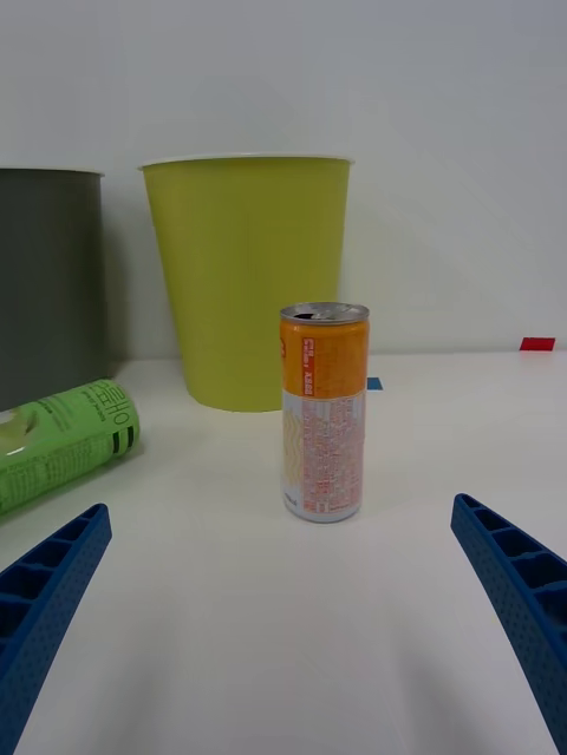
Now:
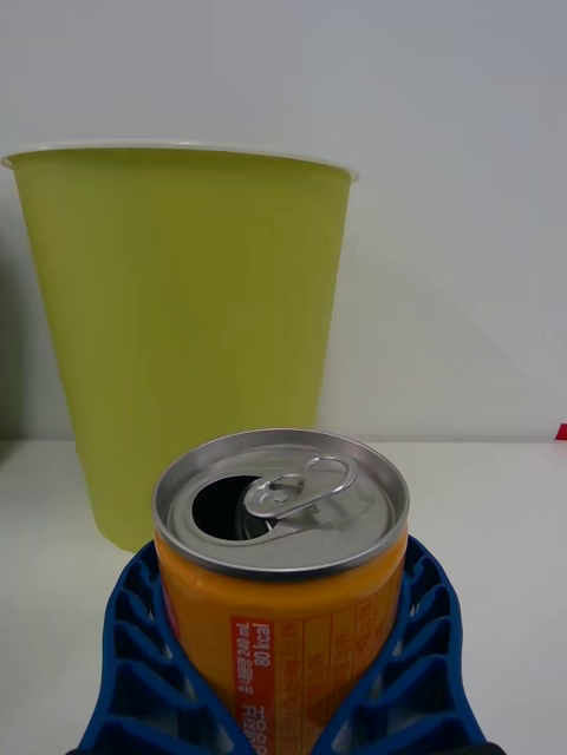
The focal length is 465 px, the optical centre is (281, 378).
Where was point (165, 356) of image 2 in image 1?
[243, 276]
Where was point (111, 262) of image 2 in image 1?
[213, 222]
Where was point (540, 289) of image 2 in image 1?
[501, 232]
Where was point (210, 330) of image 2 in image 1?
[269, 260]
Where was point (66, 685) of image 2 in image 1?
[200, 455]
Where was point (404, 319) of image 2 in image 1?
[399, 259]
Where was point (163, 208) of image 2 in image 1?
[243, 189]
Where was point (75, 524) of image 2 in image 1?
[180, 398]
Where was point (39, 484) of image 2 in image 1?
[150, 381]
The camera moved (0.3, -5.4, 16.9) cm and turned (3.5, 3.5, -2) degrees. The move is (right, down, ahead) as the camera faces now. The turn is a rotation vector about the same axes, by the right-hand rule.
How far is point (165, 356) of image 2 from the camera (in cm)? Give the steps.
In image 1: (243, 276)
Lens distortion: small
Without the rotation = (243, 276) rotated by (-3.5, -3.5, 2) degrees = (218, 303)
Shift in x = 218 - 165 = 53 px
Pixels from centre = 218 - 281 = -63 px
Depth = (focal length * move right - pixels from centre * move ahead) / shift = (465 * 0.3 - (-63) * 16.9) / 53 = (139.5 - (-1064.7)) / 53 = 1204.2 / 53 = 22.7 cm
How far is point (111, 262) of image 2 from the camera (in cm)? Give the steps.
In image 1: (213, 222)
Lens distortion: small
Without the rotation = (213, 222) rotated by (-3.5, -3.5, 2) degrees = (190, 249)
Shift in x = 190 - 111 = 79 px
Pixels from centre = 190 - 281 = -91 px
Depth = (focal length * move right - pixels from centre * move ahead) / shift = (465 * 0.3 - (-91) * 16.9) / 79 = (139.5 - (-1537.9)) / 79 = 1677.4 / 79 = 21.2 cm
